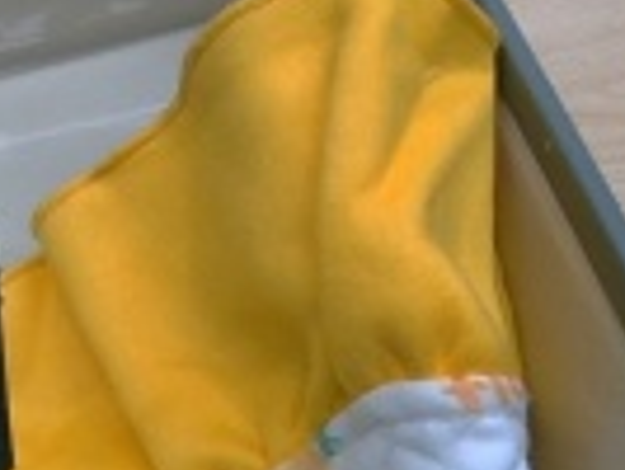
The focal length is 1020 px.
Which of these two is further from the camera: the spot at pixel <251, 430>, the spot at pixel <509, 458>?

That would be the spot at pixel <251, 430>.

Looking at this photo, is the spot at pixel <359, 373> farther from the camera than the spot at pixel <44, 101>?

no

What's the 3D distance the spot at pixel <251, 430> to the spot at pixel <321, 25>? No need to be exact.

Just about 8cm.

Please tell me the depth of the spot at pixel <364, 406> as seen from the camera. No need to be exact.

Close to 17cm.

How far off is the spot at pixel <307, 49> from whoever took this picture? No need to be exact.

Somewhere near 18cm.

